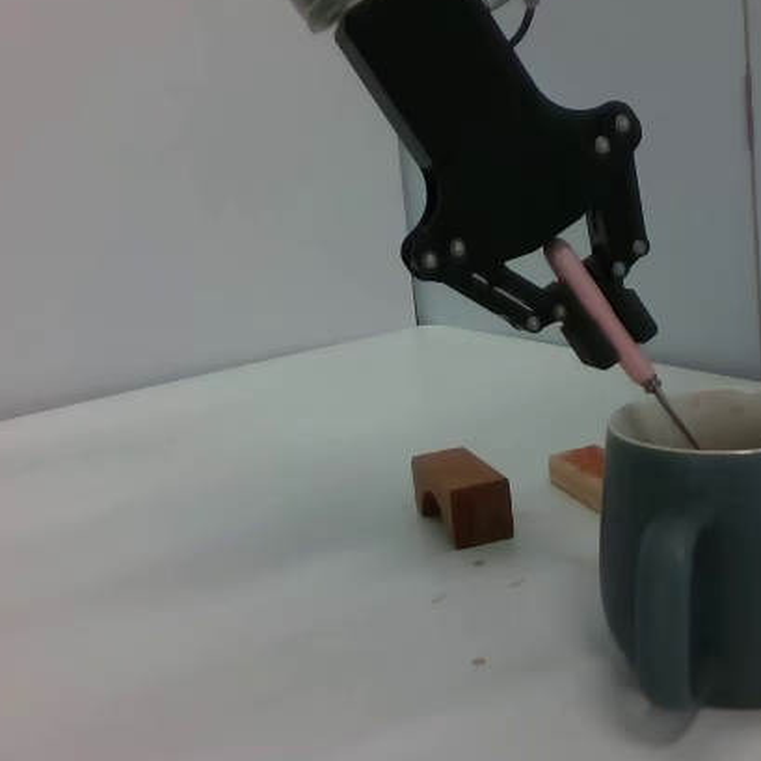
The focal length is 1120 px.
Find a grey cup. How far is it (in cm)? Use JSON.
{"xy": [739, 566], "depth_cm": 35.1}
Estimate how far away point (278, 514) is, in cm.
59.2
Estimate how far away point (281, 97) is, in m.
0.966
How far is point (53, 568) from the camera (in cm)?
55.1
